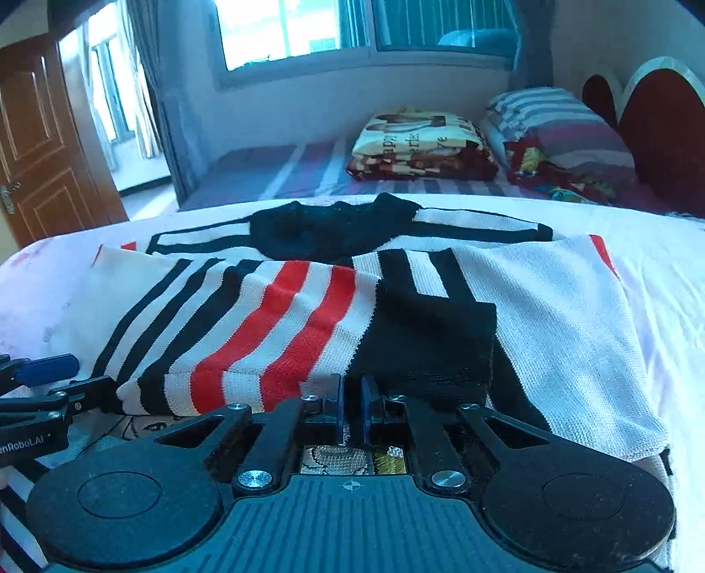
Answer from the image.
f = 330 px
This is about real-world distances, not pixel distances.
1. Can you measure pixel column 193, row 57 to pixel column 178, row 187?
approx. 76.0 centimeters
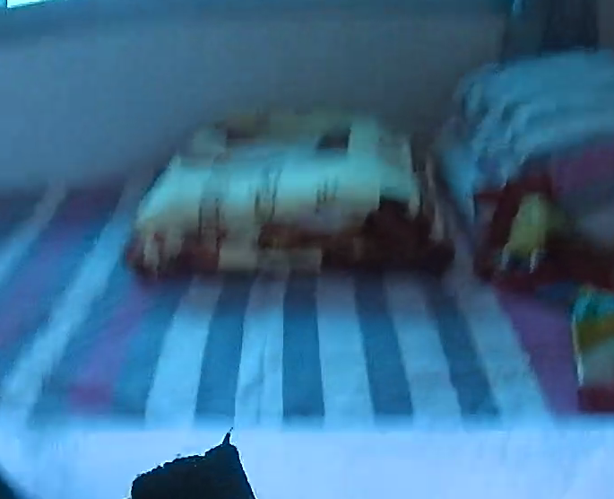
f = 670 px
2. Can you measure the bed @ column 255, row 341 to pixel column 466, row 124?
approx. 77.8 centimeters
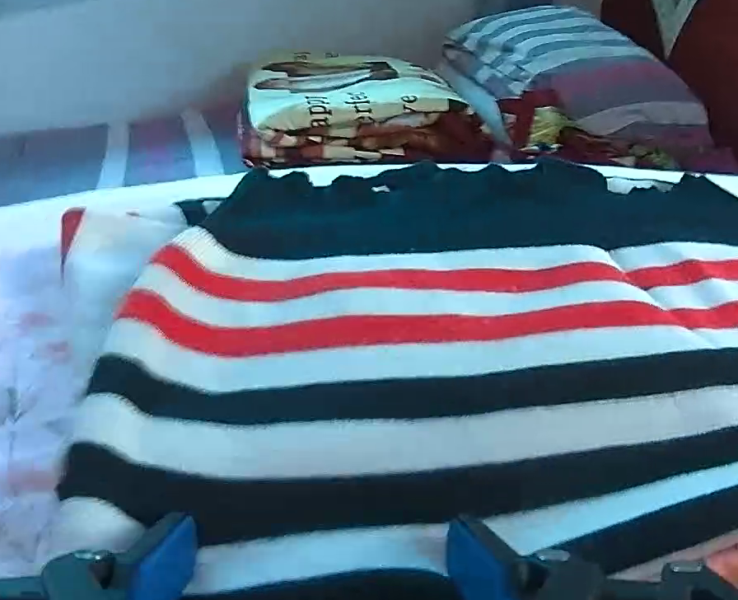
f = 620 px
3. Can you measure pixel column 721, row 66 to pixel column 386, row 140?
approx. 103.1 centimeters
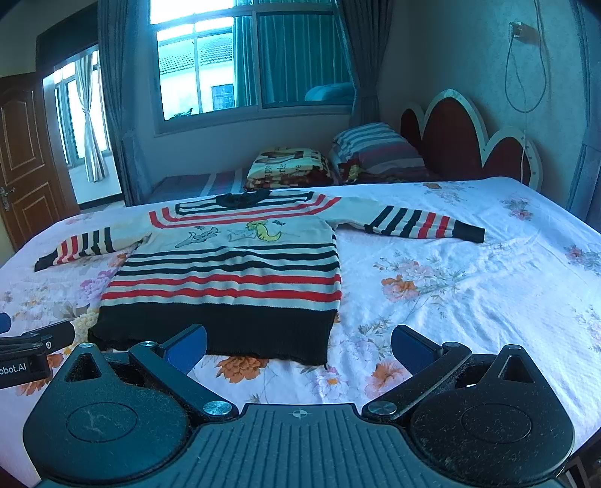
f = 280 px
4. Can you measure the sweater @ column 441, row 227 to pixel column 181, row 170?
approx. 204.1 centimeters
